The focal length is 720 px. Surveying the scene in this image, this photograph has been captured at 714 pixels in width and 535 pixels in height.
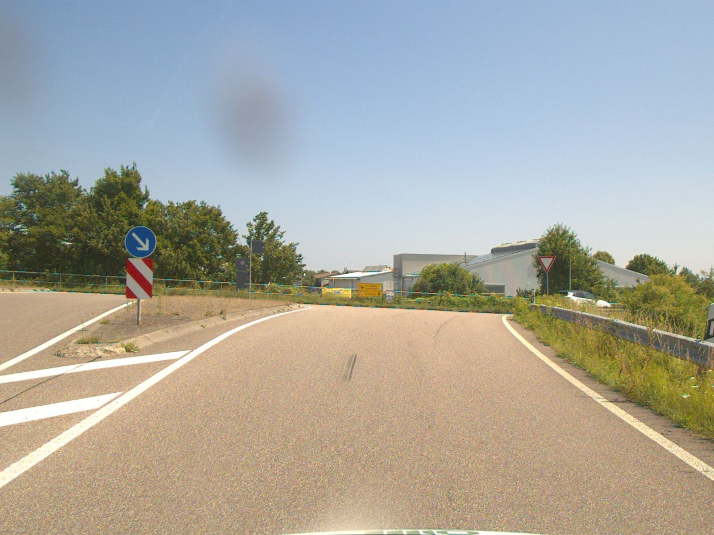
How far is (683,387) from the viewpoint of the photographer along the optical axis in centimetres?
798

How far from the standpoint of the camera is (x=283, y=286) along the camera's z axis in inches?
2139

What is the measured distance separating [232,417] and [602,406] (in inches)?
166

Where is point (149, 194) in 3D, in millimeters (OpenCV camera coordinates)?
(-15601, -5257, 54887)

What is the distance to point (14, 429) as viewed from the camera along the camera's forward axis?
648 centimetres

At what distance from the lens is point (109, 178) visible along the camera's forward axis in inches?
2105

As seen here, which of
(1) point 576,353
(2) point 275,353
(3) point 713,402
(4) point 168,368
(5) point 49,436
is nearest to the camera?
(5) point 49,436

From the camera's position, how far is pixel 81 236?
52.3 m

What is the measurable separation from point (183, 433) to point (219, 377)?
2.90 m

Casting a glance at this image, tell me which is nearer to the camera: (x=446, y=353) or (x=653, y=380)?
(x=653, y=380)

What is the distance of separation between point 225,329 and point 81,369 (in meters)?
5.88

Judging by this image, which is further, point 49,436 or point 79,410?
point 79,410

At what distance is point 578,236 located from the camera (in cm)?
5744

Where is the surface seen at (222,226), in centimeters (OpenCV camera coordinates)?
(-1033, -303, 5581)

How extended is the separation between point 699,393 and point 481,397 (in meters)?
2.38

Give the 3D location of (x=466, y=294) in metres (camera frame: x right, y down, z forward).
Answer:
(8.46, 1.99, 55.27)

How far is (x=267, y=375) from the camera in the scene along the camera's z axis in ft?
31.6

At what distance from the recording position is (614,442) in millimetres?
6423

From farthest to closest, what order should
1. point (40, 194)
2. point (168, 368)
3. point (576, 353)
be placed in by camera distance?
point (40, 194)
point (576, 353)
point (168, 368)

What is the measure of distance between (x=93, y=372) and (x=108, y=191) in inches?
1854

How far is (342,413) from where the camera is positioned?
7426mm

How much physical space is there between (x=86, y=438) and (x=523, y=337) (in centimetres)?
1250

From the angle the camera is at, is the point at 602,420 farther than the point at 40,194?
No
